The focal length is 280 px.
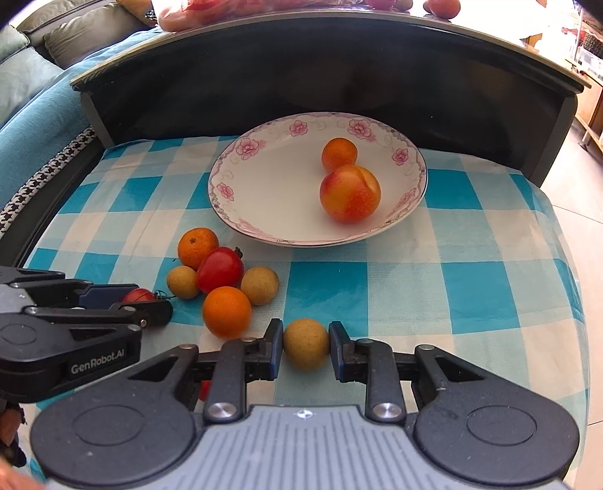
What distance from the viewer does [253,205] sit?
0.233m

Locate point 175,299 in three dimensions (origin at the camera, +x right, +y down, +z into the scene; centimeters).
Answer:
(-9.8, 2.9, 19.9)

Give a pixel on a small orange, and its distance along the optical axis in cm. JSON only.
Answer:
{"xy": [339, 153], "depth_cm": 22.4}

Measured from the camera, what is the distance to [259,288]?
0.178 m

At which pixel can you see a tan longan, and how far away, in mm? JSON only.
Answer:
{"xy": [305, 343], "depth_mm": 128}

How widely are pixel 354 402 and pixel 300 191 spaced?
0.172 meters

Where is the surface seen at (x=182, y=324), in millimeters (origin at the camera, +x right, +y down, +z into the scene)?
(-87, 46, 187)

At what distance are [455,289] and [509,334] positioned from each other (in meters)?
0.053

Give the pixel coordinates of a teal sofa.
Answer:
(34, 98)

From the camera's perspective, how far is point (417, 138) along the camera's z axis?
0.268 m

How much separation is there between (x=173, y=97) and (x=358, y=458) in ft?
1.240

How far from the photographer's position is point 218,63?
234 mm

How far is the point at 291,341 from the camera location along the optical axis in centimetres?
13.1

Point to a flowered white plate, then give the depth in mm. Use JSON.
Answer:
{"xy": [263, 196], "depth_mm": 239}

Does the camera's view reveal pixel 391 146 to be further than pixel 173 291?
Yes

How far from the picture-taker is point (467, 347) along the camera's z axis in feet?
0.499

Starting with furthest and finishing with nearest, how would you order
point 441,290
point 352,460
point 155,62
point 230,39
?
1. point 155,62
2. point 230,39
3. point 441,290
4. point 352,460

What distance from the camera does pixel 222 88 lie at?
262 millimetres

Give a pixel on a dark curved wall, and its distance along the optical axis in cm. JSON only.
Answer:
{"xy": [302, 68], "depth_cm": 23.0}

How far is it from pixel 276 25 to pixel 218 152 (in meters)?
0.165

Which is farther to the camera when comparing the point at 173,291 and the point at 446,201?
the point at 446,201

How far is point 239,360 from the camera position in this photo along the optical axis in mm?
81
